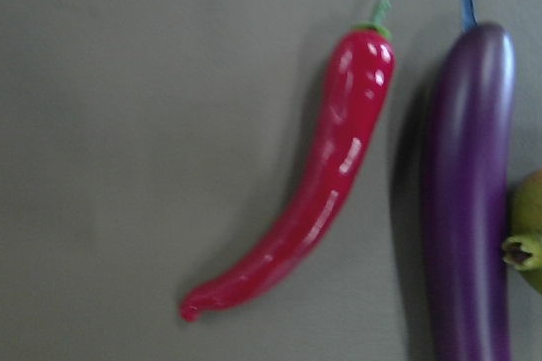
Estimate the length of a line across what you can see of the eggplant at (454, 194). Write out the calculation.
True size: about 4.1 cm
Opposite edges: (421, 194), (506, 195)
Size in pixels = sqrt((506 - 421)^2 + (195 - 194)^2) = 85 px
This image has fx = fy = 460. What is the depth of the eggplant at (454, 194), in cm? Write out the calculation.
Depth = focal length * true size / size in pixels = 460 * 4.1 / 85 = 22.2 cm
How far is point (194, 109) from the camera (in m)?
0.237
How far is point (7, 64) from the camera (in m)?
0.224
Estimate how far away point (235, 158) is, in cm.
24.0
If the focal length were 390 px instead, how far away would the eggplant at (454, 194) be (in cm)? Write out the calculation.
Depth = focal length * true size / size in pixels = 390 * 4.1 / 85 = 18.8 cm
